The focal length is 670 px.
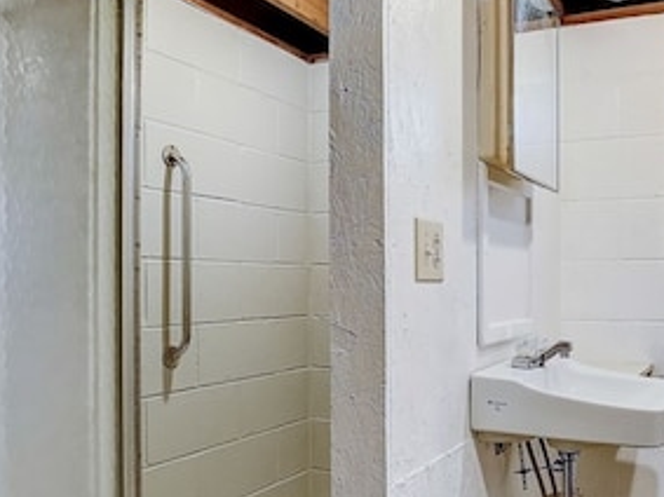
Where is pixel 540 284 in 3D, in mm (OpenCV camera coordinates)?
(682, 118, 2071)

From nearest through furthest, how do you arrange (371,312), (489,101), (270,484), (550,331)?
(371,312) < (489,101) < (550,331) < (270,484)

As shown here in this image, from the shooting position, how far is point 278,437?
2706 mm

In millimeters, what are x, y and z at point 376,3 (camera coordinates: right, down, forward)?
(95, -463, 1299)

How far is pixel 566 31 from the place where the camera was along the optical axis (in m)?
2.31

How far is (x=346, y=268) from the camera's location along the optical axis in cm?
131

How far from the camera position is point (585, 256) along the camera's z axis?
224 centimetres

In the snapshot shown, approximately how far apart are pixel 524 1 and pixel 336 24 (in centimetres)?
71

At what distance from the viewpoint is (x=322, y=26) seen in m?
2.61

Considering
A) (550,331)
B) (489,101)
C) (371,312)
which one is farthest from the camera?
(550,331)

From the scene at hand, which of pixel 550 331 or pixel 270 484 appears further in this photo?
pixel 270 484

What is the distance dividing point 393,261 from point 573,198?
125 centimetres

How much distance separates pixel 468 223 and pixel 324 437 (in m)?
1.56

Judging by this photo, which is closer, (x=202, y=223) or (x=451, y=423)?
(x=451, y=423)

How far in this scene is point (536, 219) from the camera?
6.74 feet

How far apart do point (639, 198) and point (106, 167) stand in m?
1.62

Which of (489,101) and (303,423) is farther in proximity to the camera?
(303,423)

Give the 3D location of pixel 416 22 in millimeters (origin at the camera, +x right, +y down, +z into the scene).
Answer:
(185, -468, 1404)

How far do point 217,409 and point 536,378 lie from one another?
1258 millimetres

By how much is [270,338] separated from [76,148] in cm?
119

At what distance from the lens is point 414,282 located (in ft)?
4.43

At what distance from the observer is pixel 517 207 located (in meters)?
1.90

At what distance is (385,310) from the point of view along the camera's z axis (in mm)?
1261
